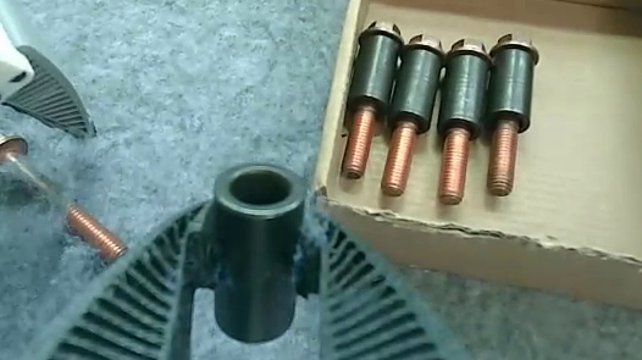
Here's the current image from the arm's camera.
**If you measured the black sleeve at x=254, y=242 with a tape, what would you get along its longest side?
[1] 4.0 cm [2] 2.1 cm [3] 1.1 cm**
[1] 4.0 cm

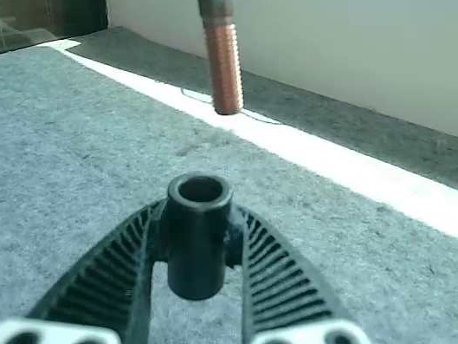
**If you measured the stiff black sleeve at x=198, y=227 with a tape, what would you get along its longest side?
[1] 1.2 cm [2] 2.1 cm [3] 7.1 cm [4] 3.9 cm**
[4] 3.9 cm

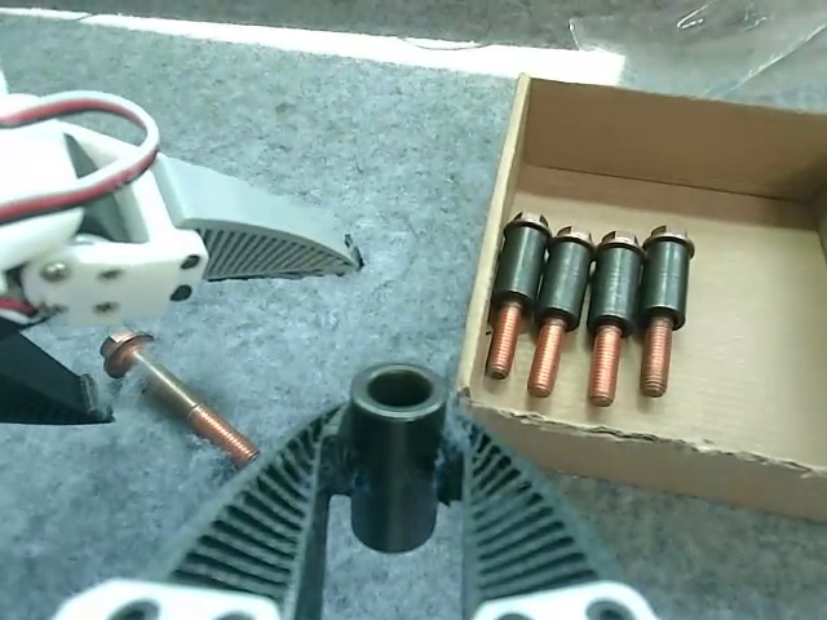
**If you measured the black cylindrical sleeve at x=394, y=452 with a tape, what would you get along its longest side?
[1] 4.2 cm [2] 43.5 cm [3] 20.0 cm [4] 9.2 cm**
[1] 4.2 cm

